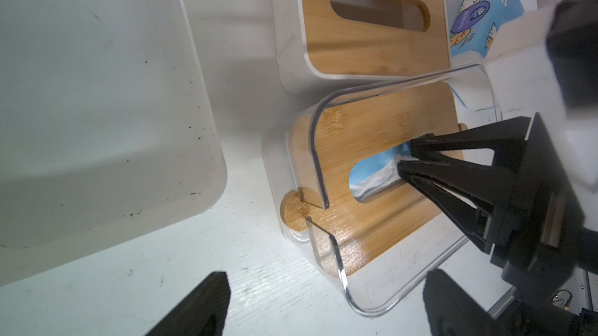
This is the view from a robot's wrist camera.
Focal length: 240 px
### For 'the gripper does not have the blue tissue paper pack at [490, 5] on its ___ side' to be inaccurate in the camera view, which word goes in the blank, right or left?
right

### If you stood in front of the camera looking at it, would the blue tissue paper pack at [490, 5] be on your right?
no

